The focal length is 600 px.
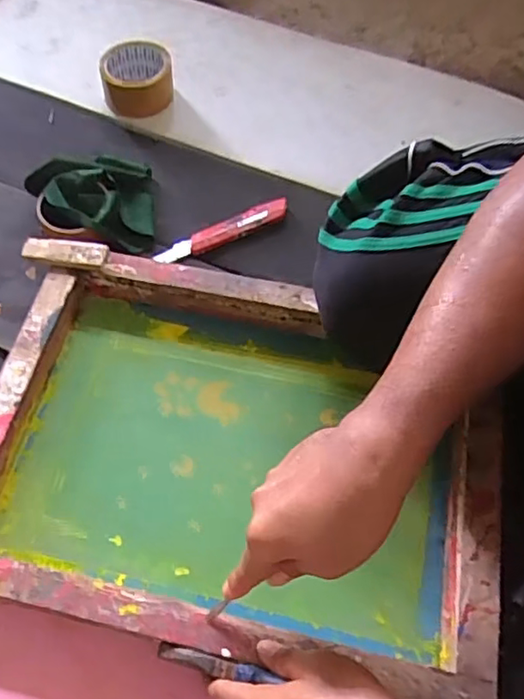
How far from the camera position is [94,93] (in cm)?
83.5

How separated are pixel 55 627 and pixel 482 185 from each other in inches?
19.29

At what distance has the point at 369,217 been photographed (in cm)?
52.6

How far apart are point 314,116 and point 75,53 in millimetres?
348

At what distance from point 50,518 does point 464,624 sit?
35.1 cm

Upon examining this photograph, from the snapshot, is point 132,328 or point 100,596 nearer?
point 100,596

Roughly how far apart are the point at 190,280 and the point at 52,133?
1.061 feet

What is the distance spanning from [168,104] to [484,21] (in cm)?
50.1

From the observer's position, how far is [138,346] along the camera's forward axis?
62.0 cm

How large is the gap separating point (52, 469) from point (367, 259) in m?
0.332

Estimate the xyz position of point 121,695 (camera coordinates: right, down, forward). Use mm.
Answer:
(-113, 278, 451)

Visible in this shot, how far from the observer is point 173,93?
0.820 m

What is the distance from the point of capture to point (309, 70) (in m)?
0.893

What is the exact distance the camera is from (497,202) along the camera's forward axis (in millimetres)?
385

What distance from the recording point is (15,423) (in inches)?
21.32

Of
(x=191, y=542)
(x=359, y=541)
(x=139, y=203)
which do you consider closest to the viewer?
(x=359, y=541)

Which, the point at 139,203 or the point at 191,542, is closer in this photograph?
the point at 191,542

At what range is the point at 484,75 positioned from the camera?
906 millimetres

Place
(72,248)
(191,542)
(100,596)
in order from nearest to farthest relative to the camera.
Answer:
(100,596) < (191,542) < (72,248)

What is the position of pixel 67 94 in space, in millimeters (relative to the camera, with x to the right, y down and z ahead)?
(-267, -341, 828)

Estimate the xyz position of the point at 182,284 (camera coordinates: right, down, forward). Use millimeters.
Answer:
(-85, -65, 624)

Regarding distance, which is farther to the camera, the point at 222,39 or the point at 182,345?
the point at 222,39

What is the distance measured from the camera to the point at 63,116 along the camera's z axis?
808 mm
